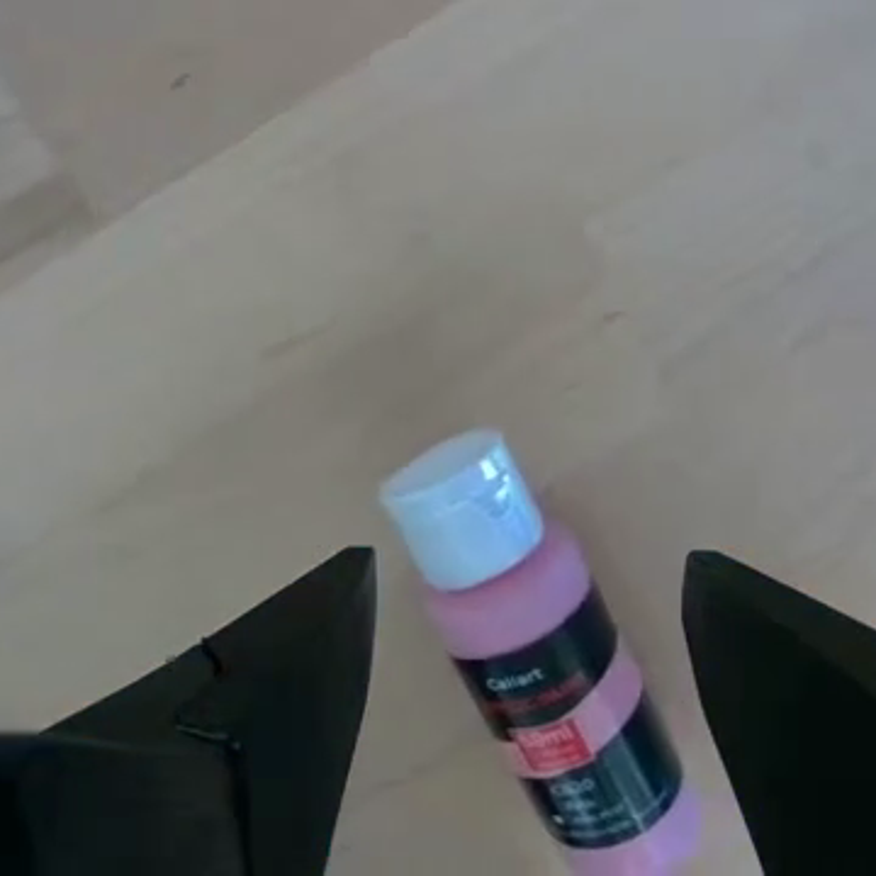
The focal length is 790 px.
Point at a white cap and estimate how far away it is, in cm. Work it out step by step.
Position in the image: (461, 507)
Edge pixels: (407, 544), (523, 478)
Size in pixels = sqrt((523 - 407)**2 + (544 - 478)**2) = 133 px
Actual size ~ 2.6 cm
Depth = focal length * actual size / size in pixels = 790 * 2.6 / 133 = 15.4 cm
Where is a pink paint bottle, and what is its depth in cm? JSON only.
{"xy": [538, 682], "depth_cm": 15.1}
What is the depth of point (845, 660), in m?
0.07
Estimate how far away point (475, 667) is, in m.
0.15
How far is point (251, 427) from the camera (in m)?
0.17
